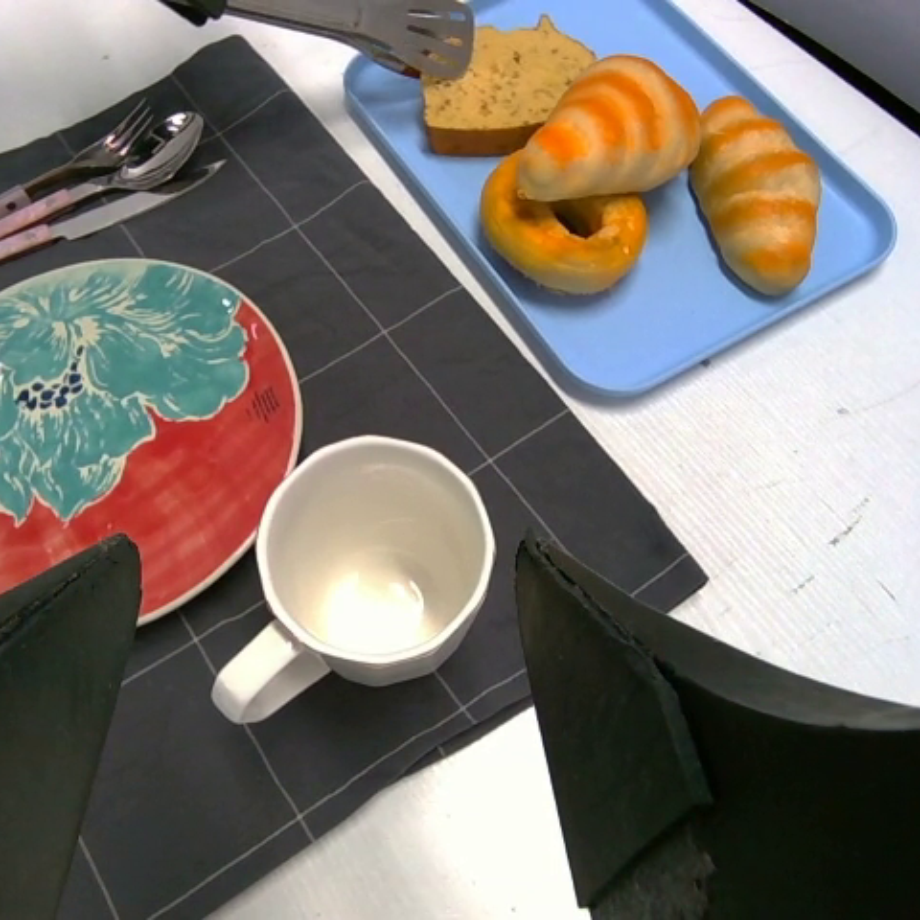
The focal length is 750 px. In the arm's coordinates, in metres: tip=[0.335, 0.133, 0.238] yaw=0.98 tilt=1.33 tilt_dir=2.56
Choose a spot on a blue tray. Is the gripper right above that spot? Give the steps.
Blue tray: at (679, 307)
Going straight down, the gripper lands at: (354, 663)
Gap right in the picture: about 0.176 m
Gap up in the picture: about 0.215 m
Picture right, in the arm's axes = (cos(yaw), sin(yaw)) = (cos(0.98), sin(0.98)) = (0.557, 0.830)
Picture up, in the arm's axes = (-sin(yaw), cos(yaw)) = (-0.830, 0.557)
Move = gap right * picture right + gap up * picture up = 0.176 * (0.557, 0.830) + 0.215 * (-0.830, 0.557) = (-0.080, 0.266) m
Target = tip + move = (0.335, 0.133) + (-0.080, 0.266) = (0.255, 0.399) m
Length of the move = sqrt((-0.080)^2 + 0.266^2) = 0.278 m
Lined up (within 0.02 m)? 0.278 >= 0.02, so no
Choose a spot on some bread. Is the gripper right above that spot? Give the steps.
Bread: at (756, 186)
Going straight down, the gripper lands at: (354, 663)
Gap right in the picture: about 0.216 m
Gap up in the picture: about 0.270 m
Picture right, in the arm's axes = (cos(yaw), sin(yaw)) = (cos(0.98), sin(0.98)) = (0.557, 0.830)
Picture up, in the arm's axes = (-sin(yaw), cos(yaw)) = (-0.830, 0.557)
Move = gap right * picture right + gap up * picture up = 0.216 * (0.557, 0.830) + 0.270 * (-0.830, 0.557) = (-0.104, 0.330) m
Target = tip + move = (0.335, 0.133) + (-0.104, 0.330) = (0.231, 0.463) m
Length of the move = sqrt((-0.104)^2 + 0.330^2) = 0.346 m
Lined up (within 0.02 m)? 0.346 >= 0.02, so no
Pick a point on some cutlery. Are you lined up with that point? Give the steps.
Cutlery: at (138, 202)
Going straight down, the gripper lands at: (354, 663)
Gap right in the picture: about -0.146 m
Gap up in the picture: about 0.310 m
Picture right, in the arm's axes = (cos(yaw), sin(yaw)) = (cos(0.98), sin(0.98)) = (0.557, 0.830)
Picture up, in the arm's axes = (-sin(yaw), cos(yaw)) = (-0.830, 0.557)
Move = gap right * picture right + gap up * picture up = -0.146 * (0.557, 0.830) + 0.310 * (-0.830, 0.557) = (-0.339, 0.051) m
Target = tip + move = (0.335, 0.133) + (-0.339, 0.051) = (-0.004, 0.184) m
Length of the move = sqrt((-0.339)^2 + 0.051^2) = 0.343 m
Lined up (within 0.02 m)? 0.343 >= 0.02, so no
